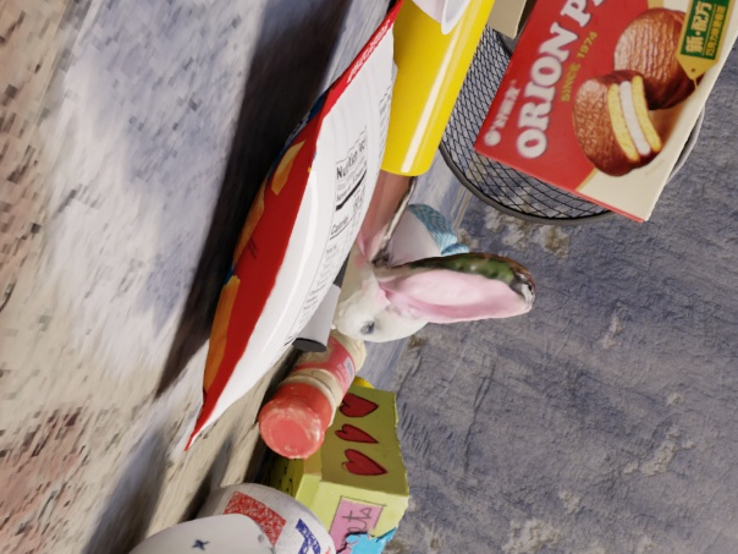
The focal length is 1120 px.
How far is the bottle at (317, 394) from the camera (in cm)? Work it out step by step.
Edge pixels: (339, 331), (277, 454)
Actual span ≈ 8.7 cm
Span in the image = sqrt((339 - 277)^2 + (454 - 331)^2) = 138 px
Distance from the camera = focal length * actual span / span in the image = 1120 * 8.7 / 138 = 70.6 cm
